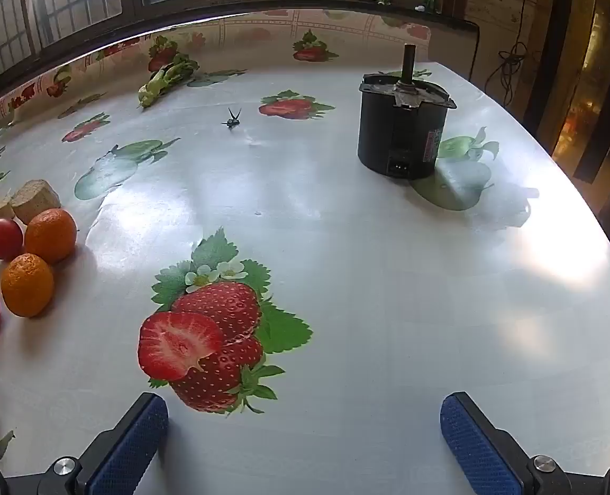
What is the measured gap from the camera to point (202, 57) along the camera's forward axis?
492 mm

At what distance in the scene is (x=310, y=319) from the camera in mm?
134

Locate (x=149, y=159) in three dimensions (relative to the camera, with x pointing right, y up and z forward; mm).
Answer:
(-126, 77, 242)

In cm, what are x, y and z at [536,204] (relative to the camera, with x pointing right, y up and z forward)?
(13.4, 3.1, 15.5)

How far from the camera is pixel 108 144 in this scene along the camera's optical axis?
0.28 meters

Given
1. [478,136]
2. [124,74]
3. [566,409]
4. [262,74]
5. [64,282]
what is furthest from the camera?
[124,74]

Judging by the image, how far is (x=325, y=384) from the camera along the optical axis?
113 millimetres

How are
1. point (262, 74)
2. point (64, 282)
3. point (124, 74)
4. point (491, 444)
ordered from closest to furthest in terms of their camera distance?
point (491, 444) < point (64, 282) < point (262, 74) < point (124, 74)

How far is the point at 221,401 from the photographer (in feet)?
0.35

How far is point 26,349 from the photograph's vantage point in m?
0.12

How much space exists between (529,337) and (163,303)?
0.556 ft

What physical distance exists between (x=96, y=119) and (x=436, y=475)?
1.621 ft

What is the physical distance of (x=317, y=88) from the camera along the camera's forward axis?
36.0cm

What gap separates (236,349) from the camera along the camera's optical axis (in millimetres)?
124

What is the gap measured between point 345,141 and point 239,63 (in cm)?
34.3

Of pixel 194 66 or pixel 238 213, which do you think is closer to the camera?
pixel 238 213

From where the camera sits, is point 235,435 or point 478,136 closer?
point 235,435

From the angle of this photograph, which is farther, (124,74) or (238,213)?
(124,74)

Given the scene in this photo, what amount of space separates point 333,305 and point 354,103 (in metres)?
0.26

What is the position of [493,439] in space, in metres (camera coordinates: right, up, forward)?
(0.053, -0.050, 0.066)

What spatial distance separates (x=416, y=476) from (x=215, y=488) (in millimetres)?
70

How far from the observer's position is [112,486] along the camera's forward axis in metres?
0.06
